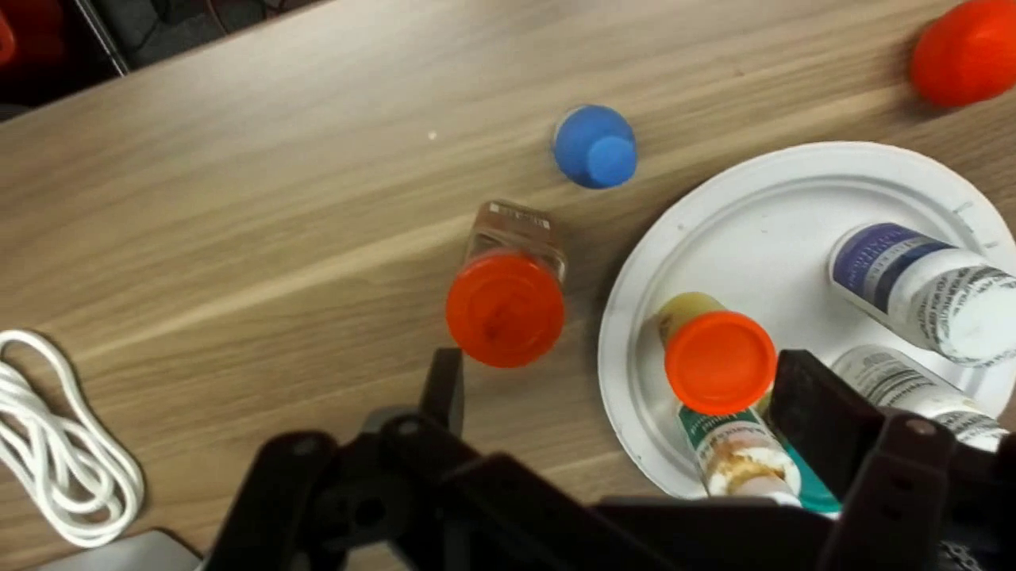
Which side edge, right or left, would the red cap at 964,52 leave the frame through if it took the longest horizontal path out? Answer: left
In a copy of this image mirrored left-to-right, is the orange lid at 506,300 to the right or left of the red cap at 964,52? Answer: right
